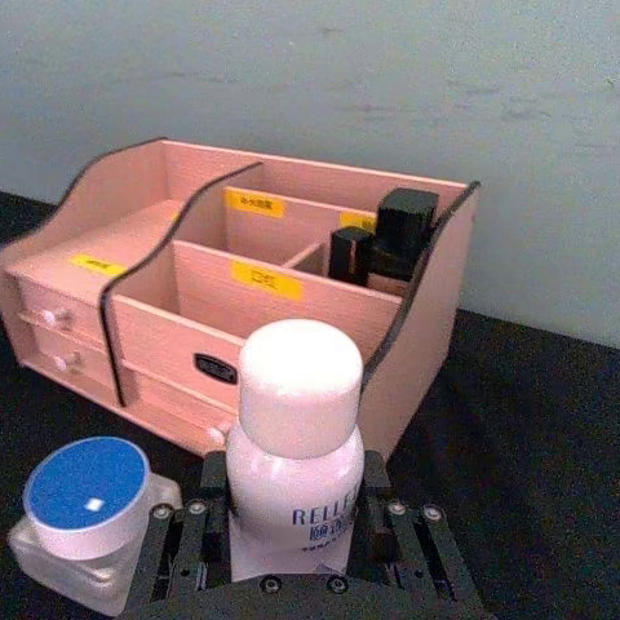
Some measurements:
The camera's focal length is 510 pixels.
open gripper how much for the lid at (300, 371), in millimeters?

around 30 mm

